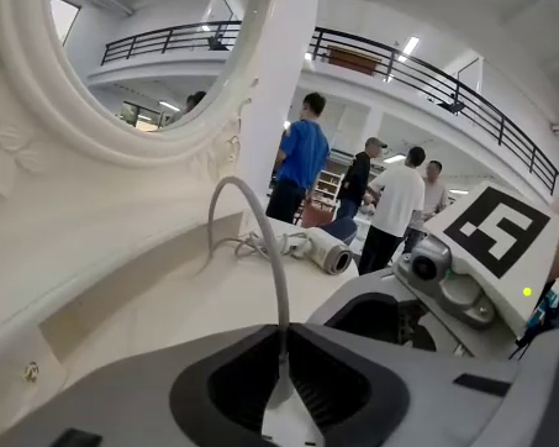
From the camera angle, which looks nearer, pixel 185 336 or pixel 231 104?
pixel 185 336

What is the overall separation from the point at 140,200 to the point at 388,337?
344 mm

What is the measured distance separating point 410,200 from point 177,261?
1.931 m

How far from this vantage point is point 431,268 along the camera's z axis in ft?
0.312

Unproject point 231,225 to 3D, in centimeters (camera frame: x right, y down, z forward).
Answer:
(-10.5, 0.4, 40.0)

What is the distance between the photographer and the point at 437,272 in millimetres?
92

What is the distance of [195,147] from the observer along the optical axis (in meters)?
0.325

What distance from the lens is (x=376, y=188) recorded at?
177.7cm

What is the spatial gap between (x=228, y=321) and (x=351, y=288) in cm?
14.5

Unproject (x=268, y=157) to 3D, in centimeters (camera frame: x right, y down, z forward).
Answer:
(-6.2, -36.6, 99.8)

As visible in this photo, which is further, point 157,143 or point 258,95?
point 258,95

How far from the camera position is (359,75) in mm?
2429

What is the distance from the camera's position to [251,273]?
30.9 cm

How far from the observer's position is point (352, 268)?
42.7 centimetres

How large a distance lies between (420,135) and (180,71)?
474.9 centimetres

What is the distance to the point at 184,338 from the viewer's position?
0.158 metres

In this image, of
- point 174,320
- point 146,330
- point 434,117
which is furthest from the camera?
point 434,117

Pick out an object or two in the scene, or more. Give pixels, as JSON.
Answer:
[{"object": "cord", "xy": [280, 284]}]
